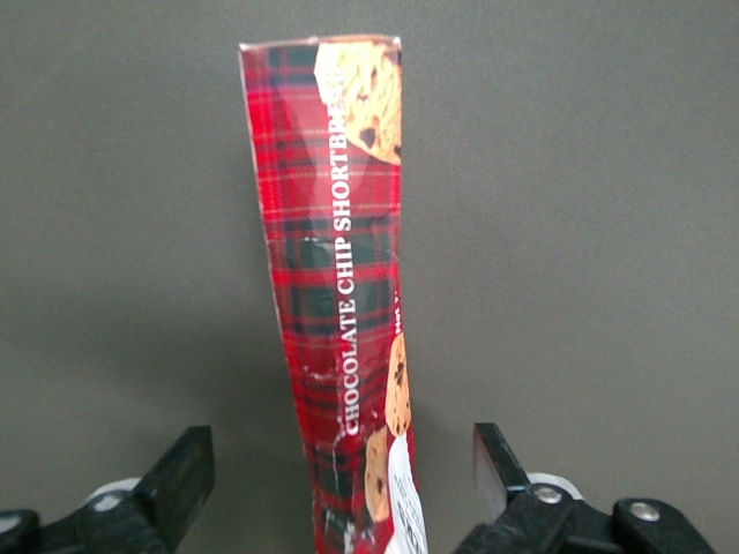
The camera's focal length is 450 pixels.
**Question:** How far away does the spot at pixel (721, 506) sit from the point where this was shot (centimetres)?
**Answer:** 24.7 cm.

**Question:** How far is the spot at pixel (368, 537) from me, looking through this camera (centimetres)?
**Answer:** 13.5 cm.

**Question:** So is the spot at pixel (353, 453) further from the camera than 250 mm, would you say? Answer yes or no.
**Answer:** No.

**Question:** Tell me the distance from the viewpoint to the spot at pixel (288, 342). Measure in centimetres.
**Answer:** 13.2 cm.

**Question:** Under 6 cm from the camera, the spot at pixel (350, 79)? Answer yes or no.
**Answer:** No.

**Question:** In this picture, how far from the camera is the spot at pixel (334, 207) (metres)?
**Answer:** 0.117 m.

